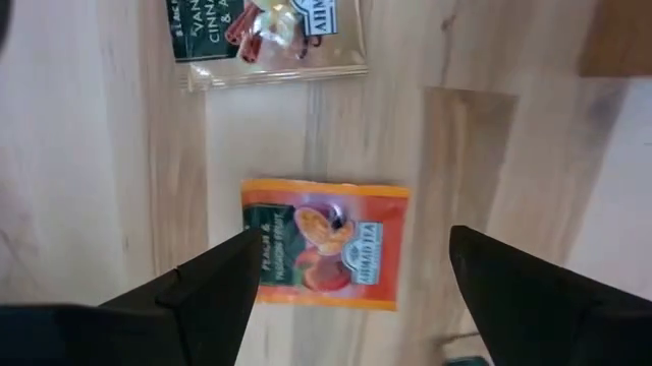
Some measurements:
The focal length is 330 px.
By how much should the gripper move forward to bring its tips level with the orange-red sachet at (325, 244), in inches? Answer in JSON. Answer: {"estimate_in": 1.6}
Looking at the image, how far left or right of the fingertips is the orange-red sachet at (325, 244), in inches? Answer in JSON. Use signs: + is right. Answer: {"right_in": -0.5}
